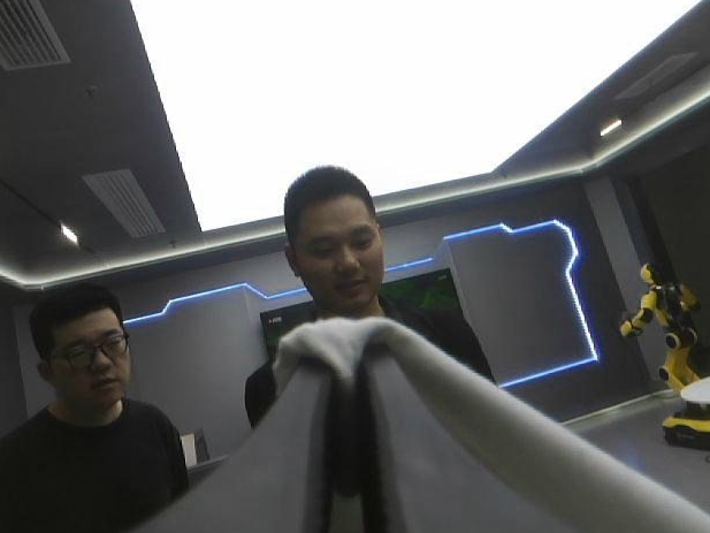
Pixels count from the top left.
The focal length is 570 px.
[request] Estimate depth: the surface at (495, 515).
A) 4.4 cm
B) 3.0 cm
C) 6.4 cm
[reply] C)
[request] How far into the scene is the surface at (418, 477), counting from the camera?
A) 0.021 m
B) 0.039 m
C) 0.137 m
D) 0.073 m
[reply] D)
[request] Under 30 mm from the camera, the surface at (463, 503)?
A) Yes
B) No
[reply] B)
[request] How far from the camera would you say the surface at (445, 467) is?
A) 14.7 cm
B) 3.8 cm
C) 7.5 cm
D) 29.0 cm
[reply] C)
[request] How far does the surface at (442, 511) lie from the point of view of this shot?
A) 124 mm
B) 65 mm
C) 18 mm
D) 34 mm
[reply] B)
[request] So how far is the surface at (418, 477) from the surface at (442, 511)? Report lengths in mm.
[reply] 8 mm
